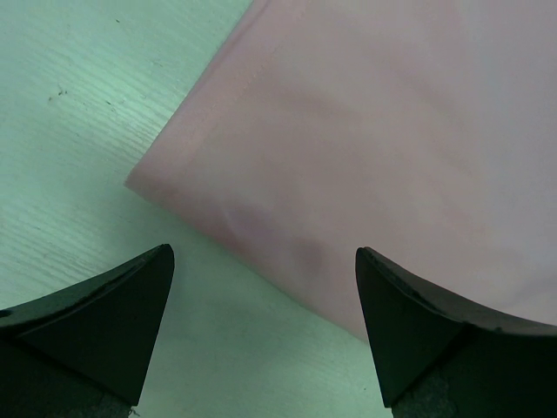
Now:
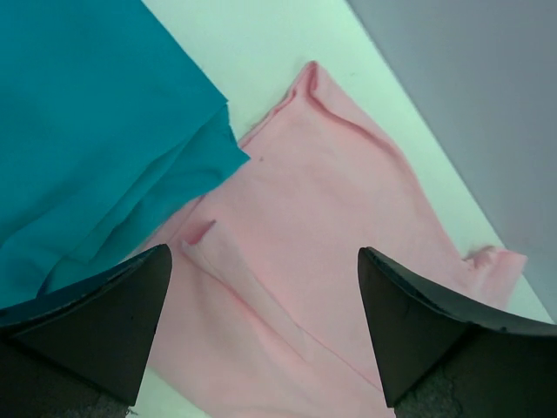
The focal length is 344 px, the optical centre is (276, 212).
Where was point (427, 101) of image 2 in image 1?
out of view
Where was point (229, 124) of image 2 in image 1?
out of view
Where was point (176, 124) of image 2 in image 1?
out of view
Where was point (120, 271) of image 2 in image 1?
on the gripper
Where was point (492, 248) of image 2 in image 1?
out of view
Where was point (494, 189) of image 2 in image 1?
out of view
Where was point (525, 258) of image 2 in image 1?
out of view
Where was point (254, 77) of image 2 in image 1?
out of view
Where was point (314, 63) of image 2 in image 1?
out of view
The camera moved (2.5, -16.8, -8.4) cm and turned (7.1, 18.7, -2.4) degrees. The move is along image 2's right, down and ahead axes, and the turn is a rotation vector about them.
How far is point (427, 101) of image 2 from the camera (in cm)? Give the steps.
Same point in image 1: out of view, so can't triangulate
Depth ≈ 41.8 cm
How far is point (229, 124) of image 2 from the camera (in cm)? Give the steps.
Same point in image 1: out of view, so can't triangulate
Depth ≈ 27.7 cm
